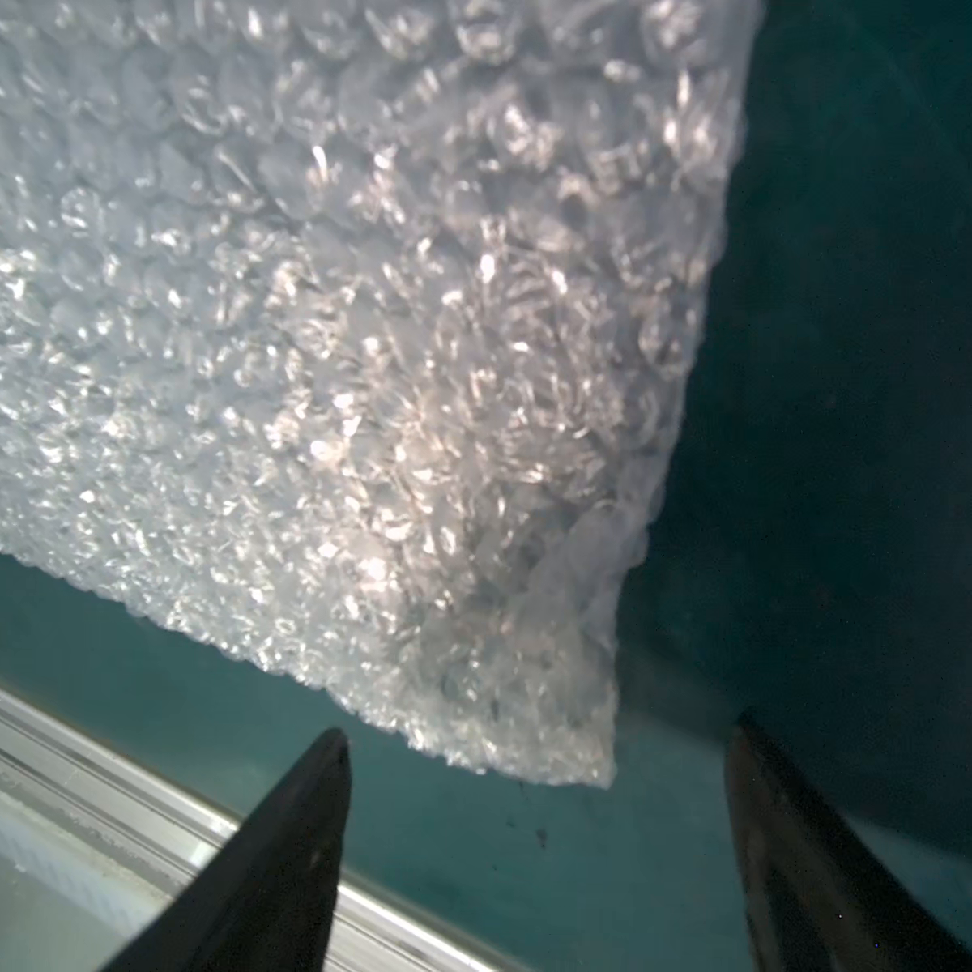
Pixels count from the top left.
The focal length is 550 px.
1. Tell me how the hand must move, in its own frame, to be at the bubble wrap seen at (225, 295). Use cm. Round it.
left by 5, then up by 7, then forward by 2
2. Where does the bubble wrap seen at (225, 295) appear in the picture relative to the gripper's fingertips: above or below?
above
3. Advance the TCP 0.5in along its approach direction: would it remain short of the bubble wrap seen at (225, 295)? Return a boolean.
true
